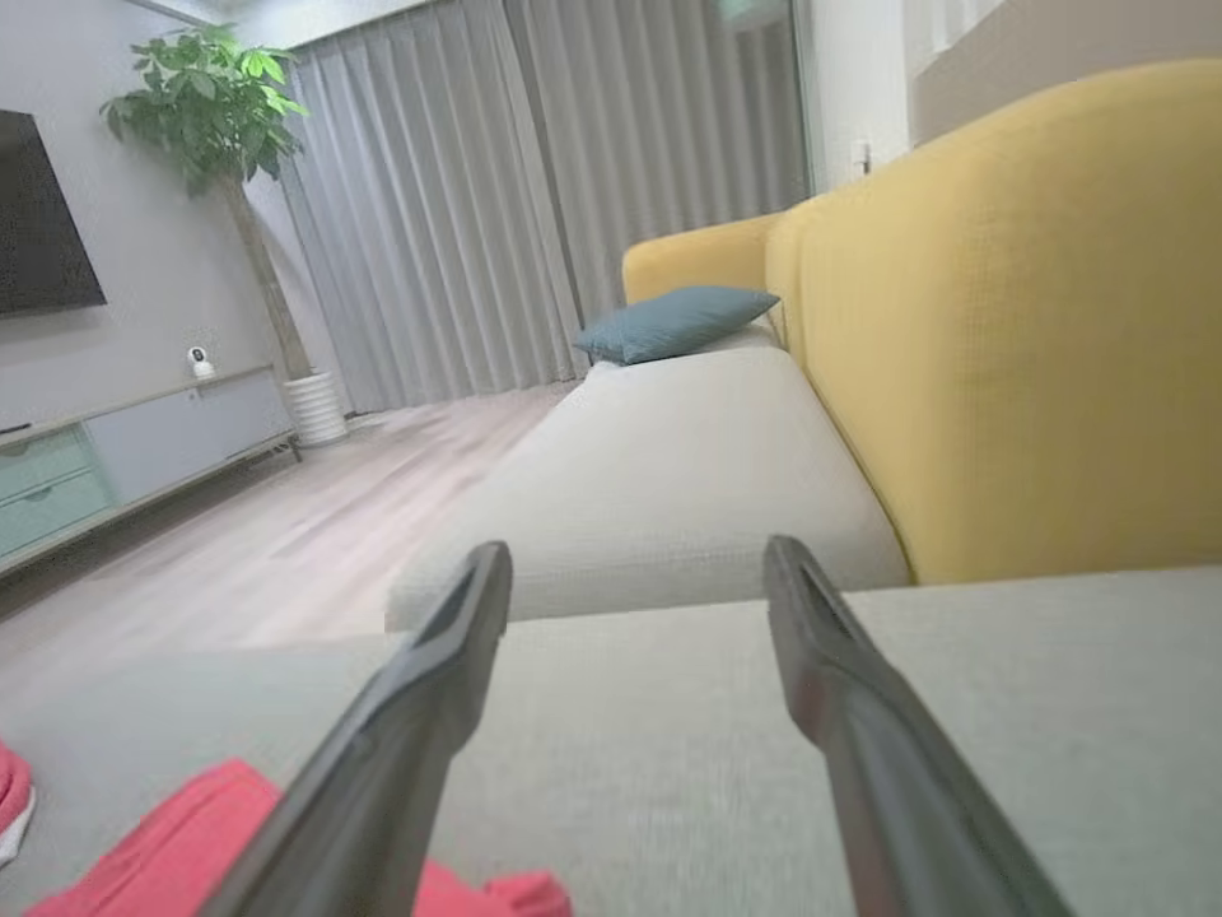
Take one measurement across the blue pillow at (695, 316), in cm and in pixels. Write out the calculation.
Real size ≈ 51.9 cm
Opposite edges: (589, 352), (767, 293)
Size in pixels = √((767 − 589)² + (352 − 293)²) = 188 px
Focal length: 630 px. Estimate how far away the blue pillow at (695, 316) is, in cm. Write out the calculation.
Distance = focal length × real size / size in pixels = 630 × 51.9 / 188 = 173.9 cm
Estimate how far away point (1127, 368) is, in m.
0.430
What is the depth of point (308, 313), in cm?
373.1
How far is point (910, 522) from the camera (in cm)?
60.8
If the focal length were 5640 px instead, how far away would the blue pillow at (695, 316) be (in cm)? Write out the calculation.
Distance = focal length × real size / size in pixels = 5640 × 51.9 / 188 = 1557.0 cm
